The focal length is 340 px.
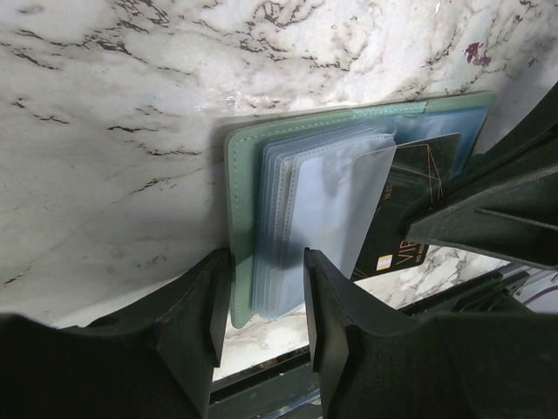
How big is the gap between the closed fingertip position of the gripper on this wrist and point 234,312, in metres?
0.037

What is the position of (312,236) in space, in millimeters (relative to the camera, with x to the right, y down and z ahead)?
(13, 10, 147)

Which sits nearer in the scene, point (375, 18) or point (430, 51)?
point (375, 18)

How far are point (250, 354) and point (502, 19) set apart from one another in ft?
0.750

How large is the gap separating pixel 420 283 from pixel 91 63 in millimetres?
297

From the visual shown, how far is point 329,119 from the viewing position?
137mm

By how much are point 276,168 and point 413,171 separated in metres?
0.074

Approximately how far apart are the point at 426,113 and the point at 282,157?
8.8cm

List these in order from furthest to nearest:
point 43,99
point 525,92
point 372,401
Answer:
point 525,92 → point 43,99 → point 372,401

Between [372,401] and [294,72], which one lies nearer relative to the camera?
[372,401]

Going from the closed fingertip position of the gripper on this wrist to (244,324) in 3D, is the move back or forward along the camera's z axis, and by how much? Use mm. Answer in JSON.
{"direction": "forward", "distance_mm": 26}

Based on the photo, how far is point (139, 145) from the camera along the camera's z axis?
0.105 metres

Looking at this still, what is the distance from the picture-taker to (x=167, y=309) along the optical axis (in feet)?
0.263

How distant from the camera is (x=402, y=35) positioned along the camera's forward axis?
0.443ft

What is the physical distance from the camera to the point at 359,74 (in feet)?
0.442

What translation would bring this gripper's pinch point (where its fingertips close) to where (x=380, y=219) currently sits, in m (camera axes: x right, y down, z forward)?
(0.055, -0.016, 0.019)

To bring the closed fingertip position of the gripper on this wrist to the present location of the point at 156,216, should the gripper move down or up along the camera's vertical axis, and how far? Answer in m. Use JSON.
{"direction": "up", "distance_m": 0.018}

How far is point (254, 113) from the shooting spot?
12.0 centimetres

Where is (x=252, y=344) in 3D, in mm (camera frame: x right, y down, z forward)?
(-18, 81, 211)

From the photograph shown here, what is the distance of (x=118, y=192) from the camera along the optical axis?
11.0cm

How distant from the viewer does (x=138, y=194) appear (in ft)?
0.375

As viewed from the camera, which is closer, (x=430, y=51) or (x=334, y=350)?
(x=334, y=350)

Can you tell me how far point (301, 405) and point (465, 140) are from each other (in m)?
0.270

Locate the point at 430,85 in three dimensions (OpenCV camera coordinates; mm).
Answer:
(70, -61, 160)

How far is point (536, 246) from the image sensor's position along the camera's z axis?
0.178 metres

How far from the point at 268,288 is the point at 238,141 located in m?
0.070

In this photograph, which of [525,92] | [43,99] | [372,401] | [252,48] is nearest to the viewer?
[372,401]
